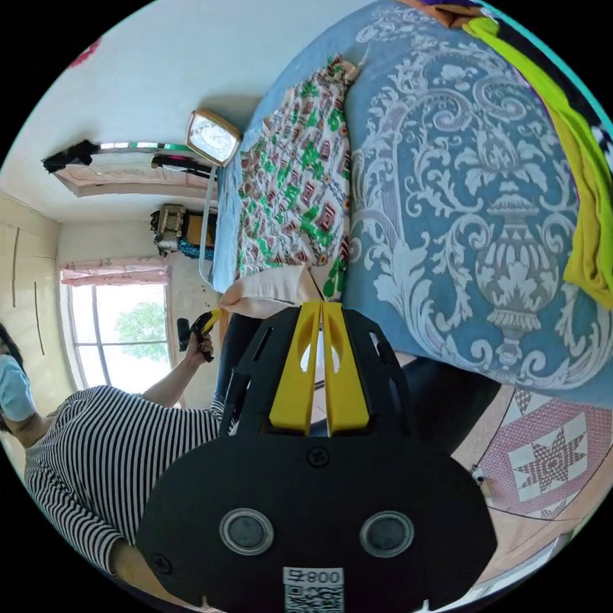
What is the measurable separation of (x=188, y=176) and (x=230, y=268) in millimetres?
2141

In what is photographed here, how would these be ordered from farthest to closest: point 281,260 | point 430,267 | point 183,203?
point 183,203, point 281,260, point 430,267

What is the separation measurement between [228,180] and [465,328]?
5.551ft

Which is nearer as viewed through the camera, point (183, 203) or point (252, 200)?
point (252, 200)

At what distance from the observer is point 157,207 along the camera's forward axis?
2.53 m

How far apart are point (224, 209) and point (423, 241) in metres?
1.50

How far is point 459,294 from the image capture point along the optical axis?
0.17 m

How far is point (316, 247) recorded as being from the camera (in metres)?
0.39

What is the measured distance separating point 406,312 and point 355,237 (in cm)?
15.3

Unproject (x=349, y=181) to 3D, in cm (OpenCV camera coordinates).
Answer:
(7.5, -22.8, 30.8)

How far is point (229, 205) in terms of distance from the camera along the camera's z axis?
46.60 inches

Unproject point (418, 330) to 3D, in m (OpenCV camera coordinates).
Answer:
(0.138, 0.029, 0.214)

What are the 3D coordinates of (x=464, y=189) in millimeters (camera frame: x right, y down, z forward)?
(183, -140, 156)

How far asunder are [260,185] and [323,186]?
48.0 centimetres

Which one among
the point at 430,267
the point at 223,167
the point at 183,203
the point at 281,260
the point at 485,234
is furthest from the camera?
the point at 183,203

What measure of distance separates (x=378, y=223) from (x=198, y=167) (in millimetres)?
2132

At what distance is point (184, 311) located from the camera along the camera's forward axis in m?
3.90

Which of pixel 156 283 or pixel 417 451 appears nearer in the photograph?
pixel 417 451

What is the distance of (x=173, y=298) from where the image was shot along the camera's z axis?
372.0 centimetres

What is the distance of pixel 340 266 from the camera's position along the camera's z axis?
321 mm

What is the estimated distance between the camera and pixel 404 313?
0.23 meters

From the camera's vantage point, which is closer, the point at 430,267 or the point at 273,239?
the point at 430,267

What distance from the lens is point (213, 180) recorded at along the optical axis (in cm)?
148.6
